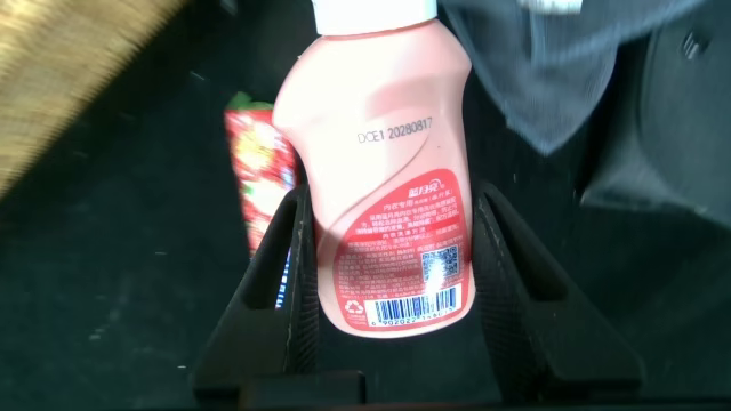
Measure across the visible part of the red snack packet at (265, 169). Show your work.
Real size ≈ 3.1 cm
Endpoints: (236, 175), (294, 164)
Apparent size = √((294 - 236)² + (175 - 164)²) = 59 px
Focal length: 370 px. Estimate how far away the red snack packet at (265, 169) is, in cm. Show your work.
Distance from the camera = focal length × real size / apparent size = 370 × 3.1 / 59 = 19.4 cm
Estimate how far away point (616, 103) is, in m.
0.180
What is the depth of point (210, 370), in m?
0.067
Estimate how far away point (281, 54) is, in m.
0.185
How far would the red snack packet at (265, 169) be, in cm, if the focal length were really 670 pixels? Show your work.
Distance from the camera = focal length × real size / apparent size = 670 × 3.1 / 59 = 35.2 cm
